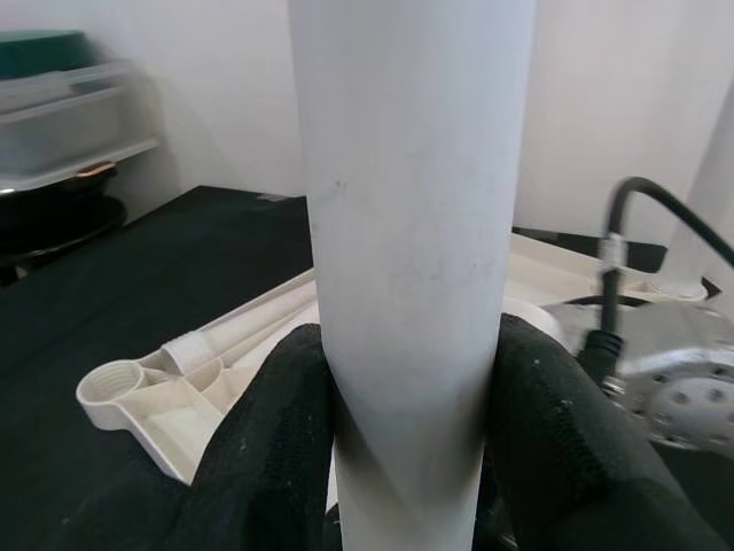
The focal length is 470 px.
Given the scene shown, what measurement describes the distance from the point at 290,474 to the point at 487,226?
0.140ft

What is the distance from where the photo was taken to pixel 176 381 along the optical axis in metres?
0.412

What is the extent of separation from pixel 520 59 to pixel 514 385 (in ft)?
0.155

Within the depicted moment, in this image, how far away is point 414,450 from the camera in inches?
3.12

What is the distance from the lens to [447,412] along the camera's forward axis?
0.252 feet

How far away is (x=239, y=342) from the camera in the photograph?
46.3 centimetres

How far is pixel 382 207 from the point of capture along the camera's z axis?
0.210 ft

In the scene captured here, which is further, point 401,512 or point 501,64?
point 401,512

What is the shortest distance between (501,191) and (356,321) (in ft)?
0.093

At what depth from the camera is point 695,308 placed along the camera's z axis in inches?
8.98

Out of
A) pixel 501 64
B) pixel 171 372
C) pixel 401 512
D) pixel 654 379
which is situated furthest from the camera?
pixel 171 372

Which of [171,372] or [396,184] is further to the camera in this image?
[171,372]

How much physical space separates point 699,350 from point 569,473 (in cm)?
19.3

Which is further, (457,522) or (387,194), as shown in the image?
(457,522)

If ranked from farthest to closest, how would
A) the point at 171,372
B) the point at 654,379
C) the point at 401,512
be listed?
the point at 171,372
the point at 654,379
the point at 401,512

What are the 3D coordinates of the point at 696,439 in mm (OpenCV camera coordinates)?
(158, 76, 224)

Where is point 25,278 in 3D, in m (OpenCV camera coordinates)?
(-0.492, 0.000, 0.696)

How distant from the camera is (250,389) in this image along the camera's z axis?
0.074 meters

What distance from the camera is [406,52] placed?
0.057 m

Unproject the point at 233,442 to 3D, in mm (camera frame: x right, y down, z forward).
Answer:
(-17, 22, 64)

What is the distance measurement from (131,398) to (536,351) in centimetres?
38.2

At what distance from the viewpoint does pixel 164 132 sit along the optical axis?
3.071ft

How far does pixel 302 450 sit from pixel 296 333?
2.7 cm
